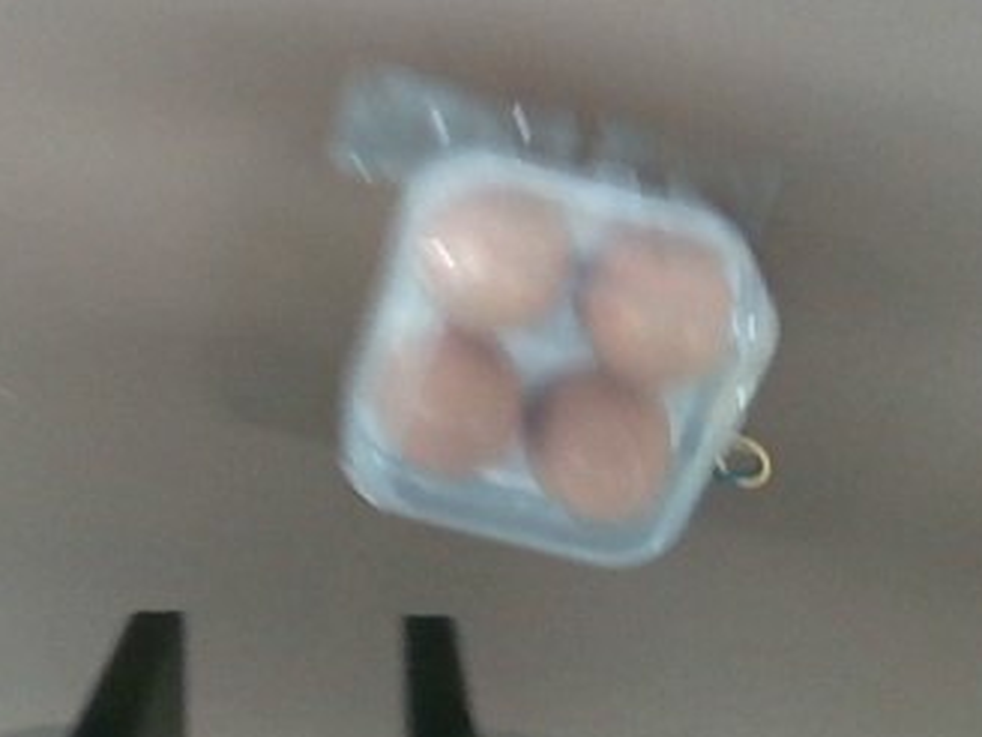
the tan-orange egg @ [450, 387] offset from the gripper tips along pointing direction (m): 0.168
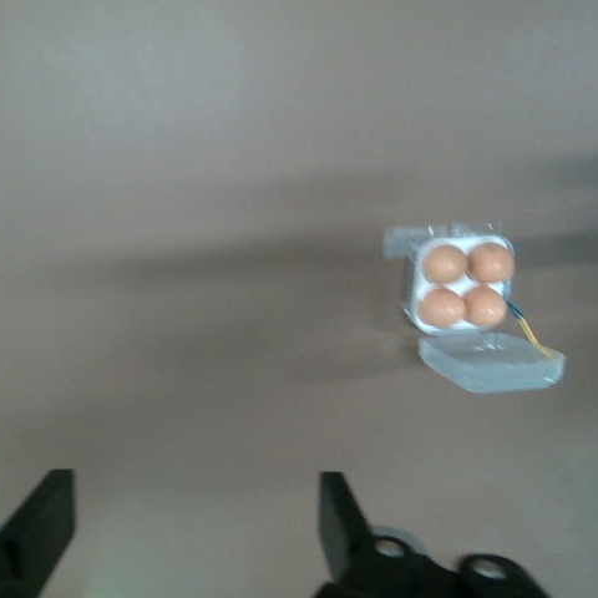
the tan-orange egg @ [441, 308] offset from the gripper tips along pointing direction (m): 0.324
